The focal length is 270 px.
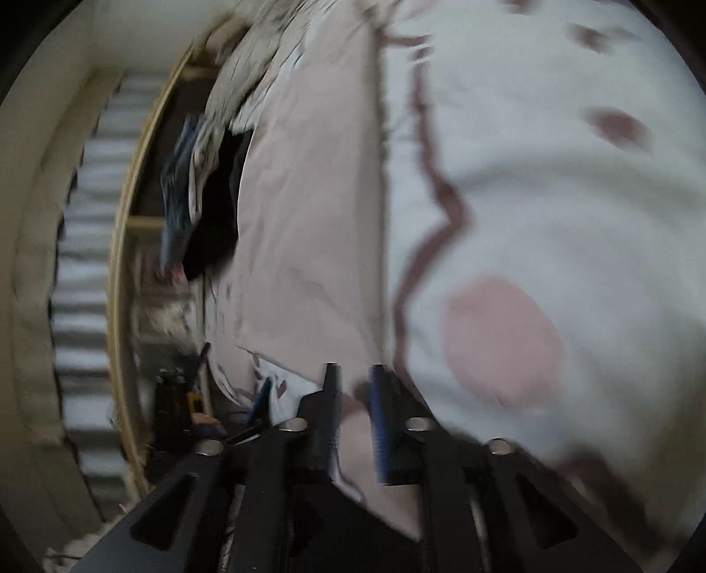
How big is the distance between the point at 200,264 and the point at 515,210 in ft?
1.89

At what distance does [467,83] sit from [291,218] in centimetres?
17.3

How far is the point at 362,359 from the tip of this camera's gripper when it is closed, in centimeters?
1.5

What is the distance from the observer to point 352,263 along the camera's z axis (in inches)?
6.02

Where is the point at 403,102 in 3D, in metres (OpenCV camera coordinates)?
(0.028, -0.114, 0.124)

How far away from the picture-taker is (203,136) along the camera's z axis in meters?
0.35

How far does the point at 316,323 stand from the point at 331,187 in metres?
0.09

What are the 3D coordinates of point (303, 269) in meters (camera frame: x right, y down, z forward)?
(-0.038, -0.024, 0.201)

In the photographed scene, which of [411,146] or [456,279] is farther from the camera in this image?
[411,146]

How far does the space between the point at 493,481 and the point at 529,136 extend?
11.3cm

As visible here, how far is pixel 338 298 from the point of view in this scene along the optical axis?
163 millimetres

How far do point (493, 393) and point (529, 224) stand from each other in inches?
2.31

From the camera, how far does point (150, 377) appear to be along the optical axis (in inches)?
25.43

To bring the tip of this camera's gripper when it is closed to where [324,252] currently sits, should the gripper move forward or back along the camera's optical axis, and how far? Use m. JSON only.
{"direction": "forward", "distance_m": 0.050}

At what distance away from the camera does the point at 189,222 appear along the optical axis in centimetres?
35.1

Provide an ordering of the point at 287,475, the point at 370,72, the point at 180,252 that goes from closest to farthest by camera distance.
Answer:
the point at 287,475 → the point at 370,72 → the point at 180,252

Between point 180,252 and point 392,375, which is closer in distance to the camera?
point 392,375

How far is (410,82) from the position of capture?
0.12 m

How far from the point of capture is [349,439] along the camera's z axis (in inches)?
5.72

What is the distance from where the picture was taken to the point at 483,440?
8.3 centimetres

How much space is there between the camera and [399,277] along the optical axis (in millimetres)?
124

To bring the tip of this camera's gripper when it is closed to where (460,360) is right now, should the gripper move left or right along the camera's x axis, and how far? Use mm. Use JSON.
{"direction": "right", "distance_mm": 38}

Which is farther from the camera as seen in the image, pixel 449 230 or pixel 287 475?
pixel 449 230

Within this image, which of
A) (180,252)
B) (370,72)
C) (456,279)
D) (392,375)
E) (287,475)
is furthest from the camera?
(180,252)

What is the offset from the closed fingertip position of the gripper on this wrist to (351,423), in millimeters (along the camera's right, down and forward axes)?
(-3, 32, 16)

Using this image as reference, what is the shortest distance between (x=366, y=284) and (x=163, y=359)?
80.8 centimetres

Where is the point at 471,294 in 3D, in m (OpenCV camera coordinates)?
(0.042, -0.003, 0.092)
